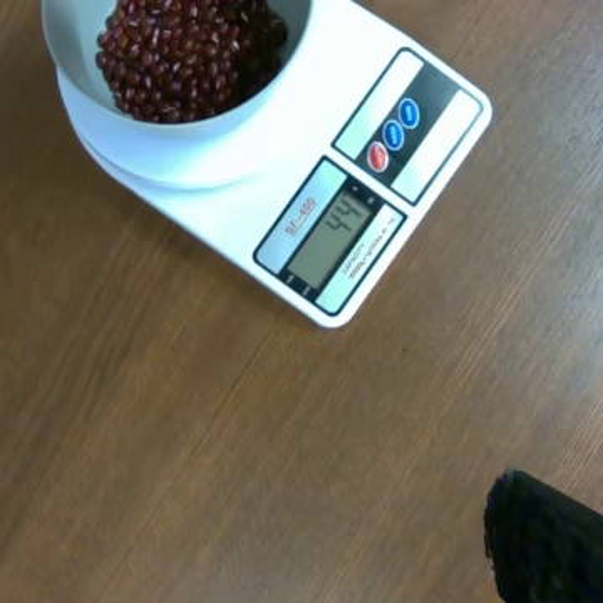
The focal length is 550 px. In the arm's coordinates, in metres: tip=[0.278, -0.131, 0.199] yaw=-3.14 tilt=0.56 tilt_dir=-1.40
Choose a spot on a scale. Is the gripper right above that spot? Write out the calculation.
Scale: pixel (302, 190)
Going straight down, the gripper lands at: (279, 400)
Offset right in the image: about 0.012 m
Offset up in the image: about 0.112 m
Image right, in the arm's axes = (cos(yaw), sin(yaw)) = (cos(-3.14), sin(-3.14)) = (-1.000, -0.002)
Image up, in the arm's axes = (-sin(yaw), cos(yaw)) = (0.002, -1.000)
Move = offset right * image right + offset up * image up = 0.012 * (-1.000, -0.002) + 0.112 * (0.002, -1.000) = (-0.012, -0.112) m
Goal = tip + move = (0.278, -0.131) + (-0.012, -0.112) = (0.266, -0.243) m
Length of the move = sqrt((-0.012)^2 + (-0.112)^2) = 0.113 m
Lined up (within 0.02 m)? 0.113 >= 0.02, so no
